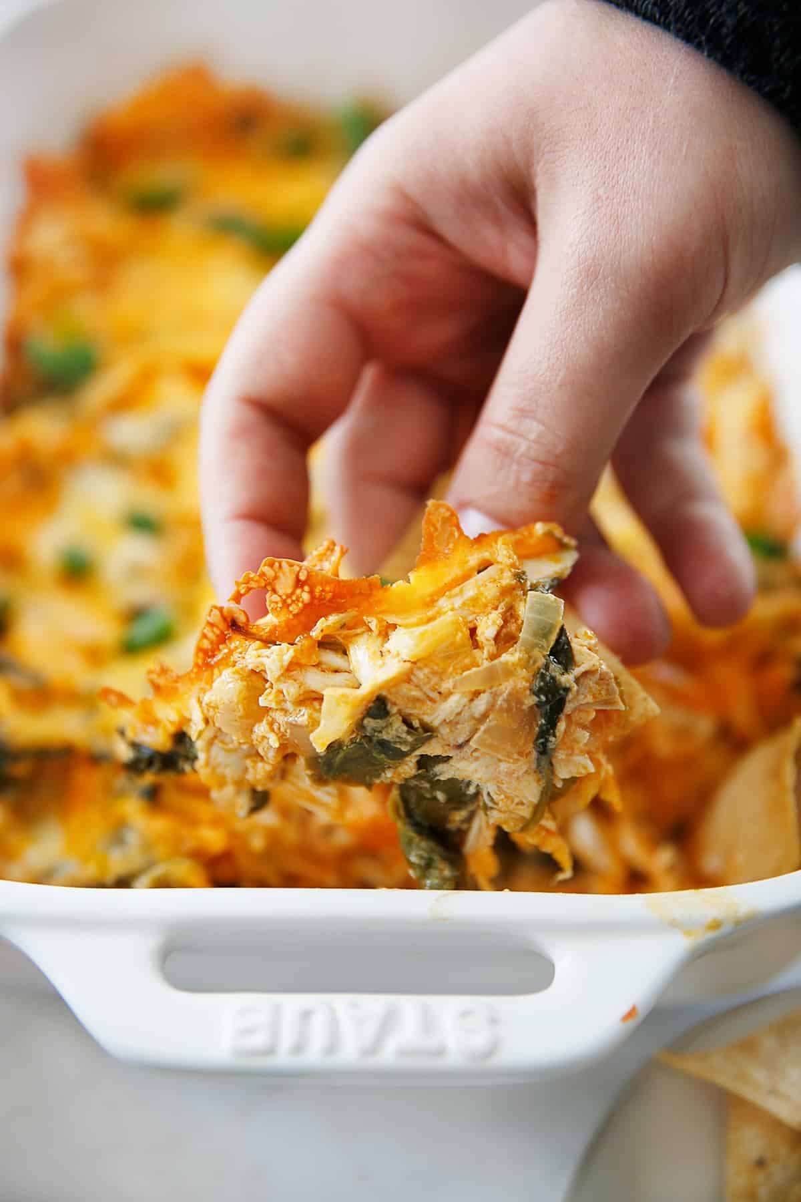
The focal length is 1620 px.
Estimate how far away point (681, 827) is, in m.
0.404
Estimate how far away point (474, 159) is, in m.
0.336
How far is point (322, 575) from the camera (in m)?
0.282
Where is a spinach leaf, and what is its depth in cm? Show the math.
Location: (551, 692)
Opposite edges: (541, 766), (563, 626)
Span in pixels = √((563 − 541)² + (766 − 626)²) = 142 px
Physical span ≈ 2.4 cm
Depth = focal length × physical span / span in pixels = 1620 × 2.4 / 142 = 27.4 cm
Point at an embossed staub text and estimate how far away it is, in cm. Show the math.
Location: (362, 1029)
Opposite edges: (222, 1029), (498, 1029)
Span in pixels = 498 − 222 = 276 px
Physical span ≈ 4.8 cm
Depth = focal length × physical span / span in pixels = 1620 × 4.8 / 276 = 28.2 cm
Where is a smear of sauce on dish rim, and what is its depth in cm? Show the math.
Location: (700, 913)
Opposite edges: (646, 907), (758, 916)
Span in pixels = √((758 − 646)² + (916 − 907)²) = 112 px
Physical span ≈ 2.0 cm
Depth = focal length × physical span / span in pixels = 1620 × 2.0 / 112 = 28.9 cm
